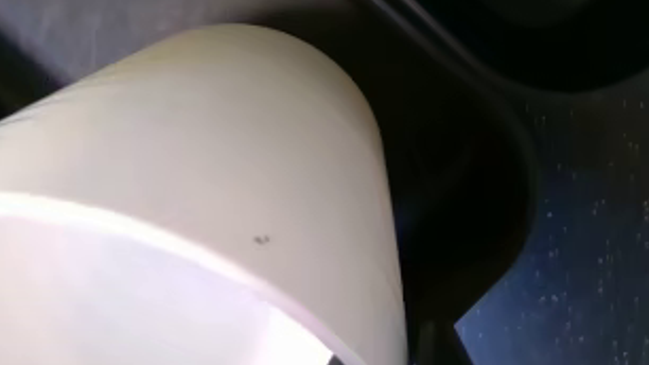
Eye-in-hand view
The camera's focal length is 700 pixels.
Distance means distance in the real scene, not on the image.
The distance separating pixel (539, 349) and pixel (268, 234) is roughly 0.106 meters.
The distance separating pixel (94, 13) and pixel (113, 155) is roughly 0.093 meters.
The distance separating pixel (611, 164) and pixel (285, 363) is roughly 0.077 meters.
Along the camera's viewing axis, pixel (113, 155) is 0.071 meters out.
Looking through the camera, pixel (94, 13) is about 0.153 meters away.
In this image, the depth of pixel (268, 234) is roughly 0.070 meters.
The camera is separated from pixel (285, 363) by 0.122 meters.
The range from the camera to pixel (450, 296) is 0.155 meters.
